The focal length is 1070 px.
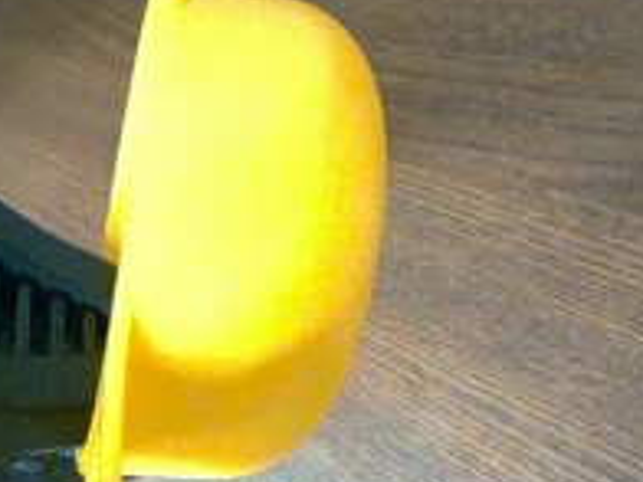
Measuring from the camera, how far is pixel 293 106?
0.120 meters

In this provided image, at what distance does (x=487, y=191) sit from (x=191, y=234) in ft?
0.707

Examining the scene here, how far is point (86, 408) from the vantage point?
13.5 centimetres

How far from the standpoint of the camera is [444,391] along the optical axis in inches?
11.80

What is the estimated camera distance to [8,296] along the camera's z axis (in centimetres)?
14.9

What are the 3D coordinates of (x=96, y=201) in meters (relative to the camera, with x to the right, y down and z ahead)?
(-0.099, -0.017, 0.460)

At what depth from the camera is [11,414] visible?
0.129 m

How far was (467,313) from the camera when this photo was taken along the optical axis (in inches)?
12.00

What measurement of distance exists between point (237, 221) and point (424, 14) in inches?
10.47

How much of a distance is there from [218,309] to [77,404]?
0.033 metres

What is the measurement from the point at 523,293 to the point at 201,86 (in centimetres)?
19.4

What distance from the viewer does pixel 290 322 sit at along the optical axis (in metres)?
0.115

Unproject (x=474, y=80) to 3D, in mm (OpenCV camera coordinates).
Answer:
(45, -50, 338)

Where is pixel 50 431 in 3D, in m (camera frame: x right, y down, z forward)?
(-0.035, 0.024, 0.133)

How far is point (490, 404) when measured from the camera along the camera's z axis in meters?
0.288

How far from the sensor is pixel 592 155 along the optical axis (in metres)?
0.299
